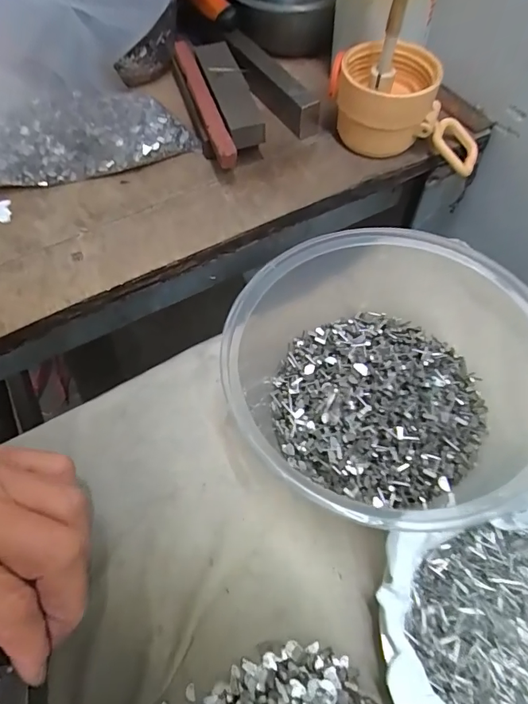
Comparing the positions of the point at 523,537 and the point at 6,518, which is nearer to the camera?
the point at 6,518

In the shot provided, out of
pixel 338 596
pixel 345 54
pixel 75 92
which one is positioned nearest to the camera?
pixel 338 596

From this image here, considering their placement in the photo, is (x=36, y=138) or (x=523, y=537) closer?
(x=523, y=537)

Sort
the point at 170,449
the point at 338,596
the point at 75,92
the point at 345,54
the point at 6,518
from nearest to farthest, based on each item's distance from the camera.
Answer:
the point at 6,518 < the point at 338,596 < the point at 170,449 < the point at 345,54 < the point at 75,92

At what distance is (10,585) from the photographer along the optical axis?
0.159 meters

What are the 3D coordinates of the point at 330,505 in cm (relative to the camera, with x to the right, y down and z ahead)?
(2.4, 5.5, 16.1)

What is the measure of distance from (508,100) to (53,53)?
306 millimetres

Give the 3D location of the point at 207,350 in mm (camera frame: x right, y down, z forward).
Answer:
(-35, -1, 281)

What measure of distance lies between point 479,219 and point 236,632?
0.349 m

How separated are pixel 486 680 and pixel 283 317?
21.2 cm

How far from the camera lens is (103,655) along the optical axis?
0.649 ft

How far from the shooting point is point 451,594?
0.671ft

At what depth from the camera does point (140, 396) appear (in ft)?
0.882

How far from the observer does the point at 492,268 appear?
0.208 m

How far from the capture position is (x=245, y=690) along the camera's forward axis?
0.186 metres

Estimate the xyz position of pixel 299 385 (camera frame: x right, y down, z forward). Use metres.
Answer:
(0.019, 0.018, 0.239)

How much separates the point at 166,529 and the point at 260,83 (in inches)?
12.30

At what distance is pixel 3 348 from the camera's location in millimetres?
261

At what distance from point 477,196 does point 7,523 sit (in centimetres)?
38.4

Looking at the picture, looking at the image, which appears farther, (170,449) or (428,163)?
(428,163)

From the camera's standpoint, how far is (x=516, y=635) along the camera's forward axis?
0.194 meters

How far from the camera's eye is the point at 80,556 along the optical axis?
0.170 metres

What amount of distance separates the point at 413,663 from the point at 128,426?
0.175 metres
